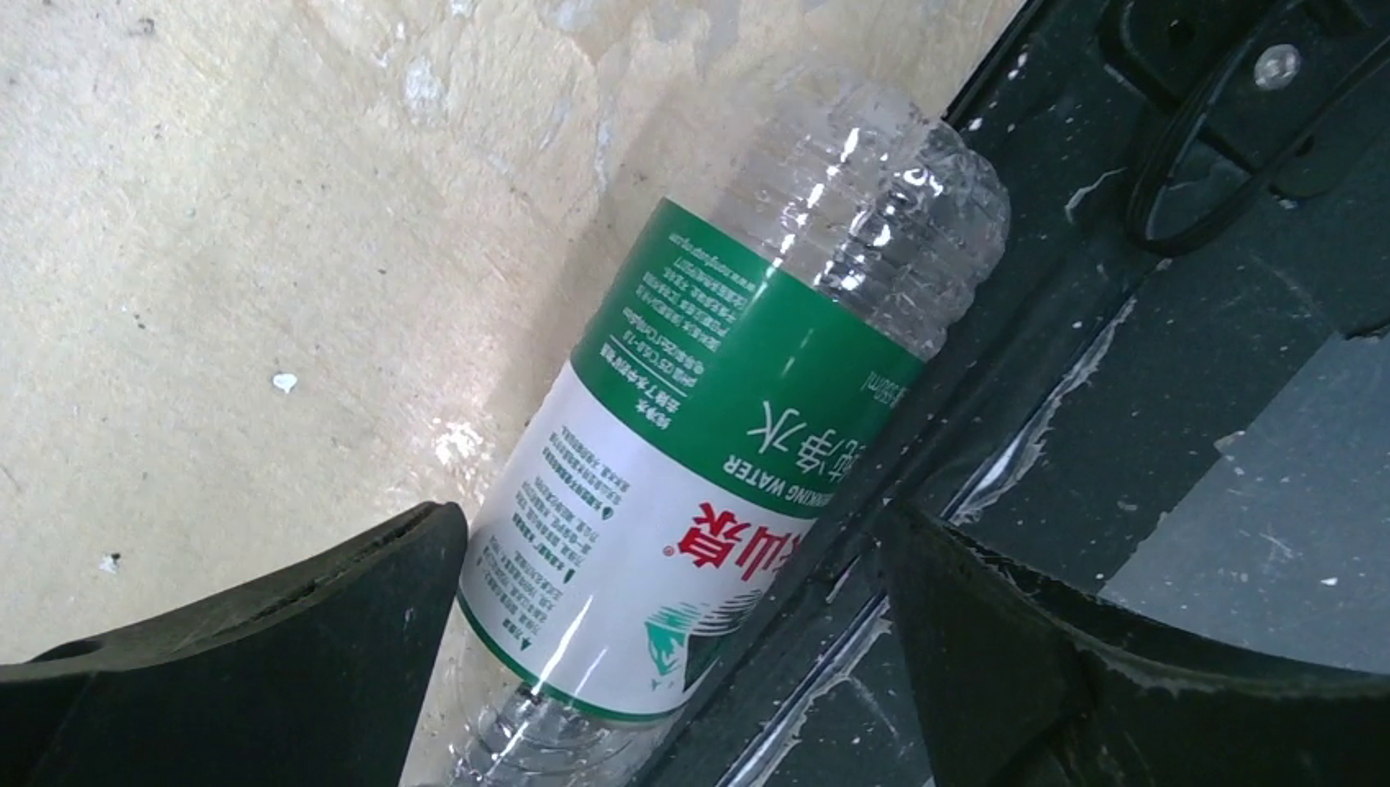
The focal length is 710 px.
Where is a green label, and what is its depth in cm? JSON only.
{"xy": [749, 377], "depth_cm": 12.0}
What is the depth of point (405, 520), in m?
0.126
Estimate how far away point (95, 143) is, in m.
0.162
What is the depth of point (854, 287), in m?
0.120
